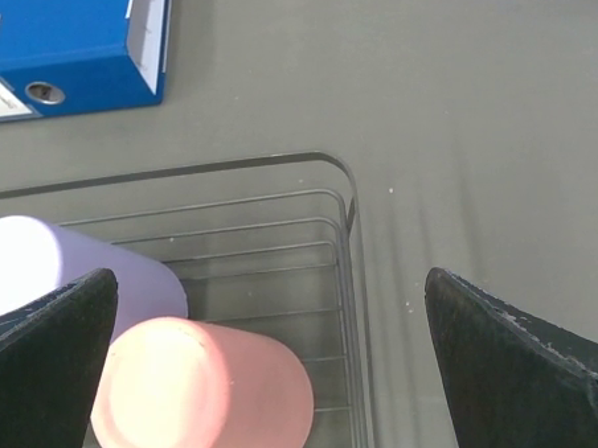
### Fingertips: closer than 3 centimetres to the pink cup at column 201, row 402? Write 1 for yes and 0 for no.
0

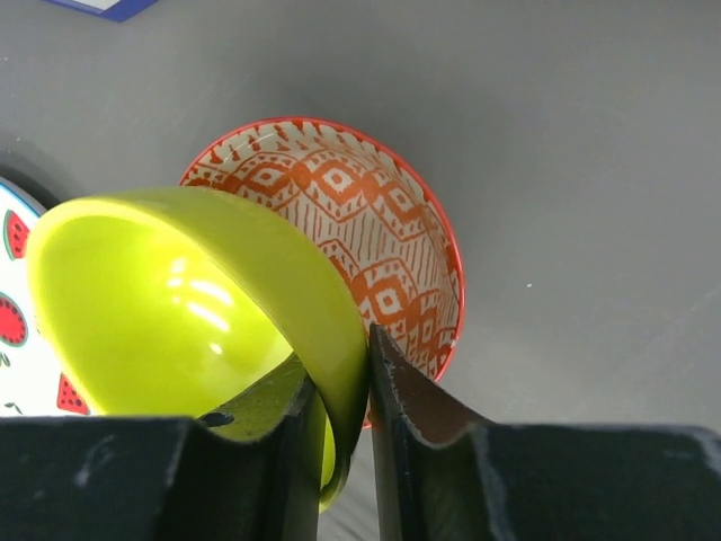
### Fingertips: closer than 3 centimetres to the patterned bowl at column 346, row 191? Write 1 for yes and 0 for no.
0

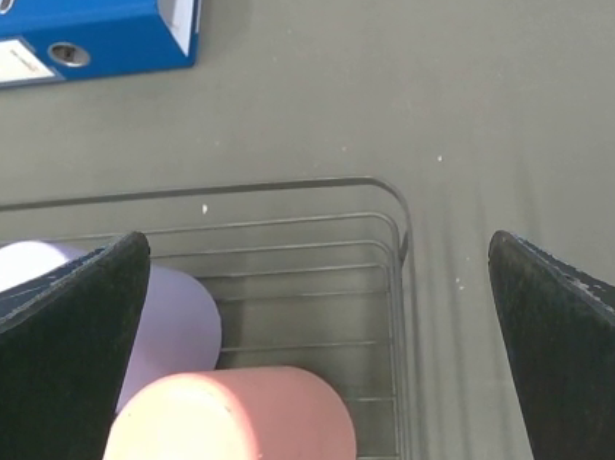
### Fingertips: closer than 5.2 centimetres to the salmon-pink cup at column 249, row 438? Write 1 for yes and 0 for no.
0

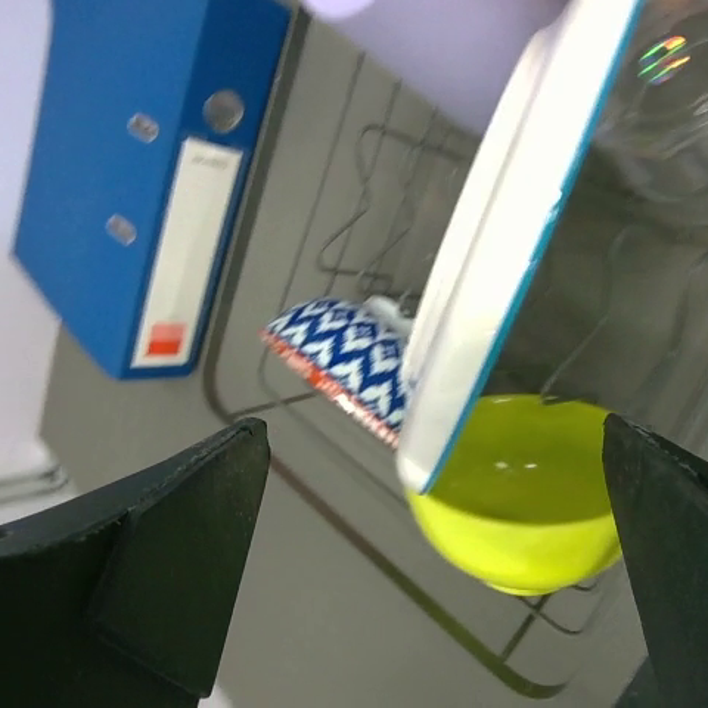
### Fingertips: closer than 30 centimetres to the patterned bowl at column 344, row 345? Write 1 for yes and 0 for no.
1

